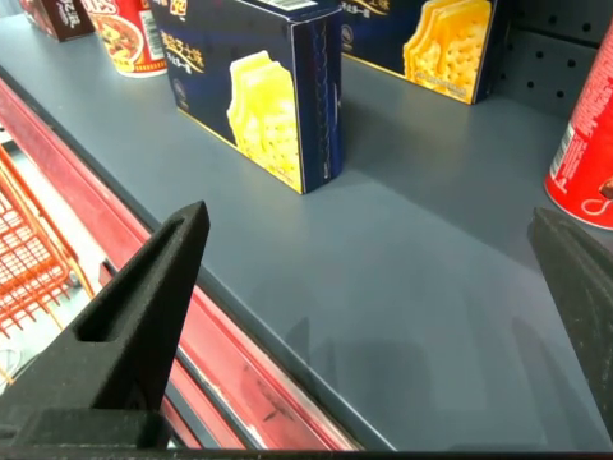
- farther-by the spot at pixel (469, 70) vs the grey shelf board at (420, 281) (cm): 12.1
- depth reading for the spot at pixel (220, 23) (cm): 26.3
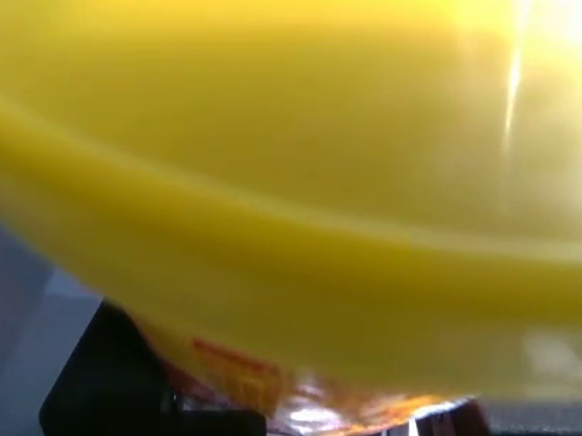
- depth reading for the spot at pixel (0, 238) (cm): 27.8
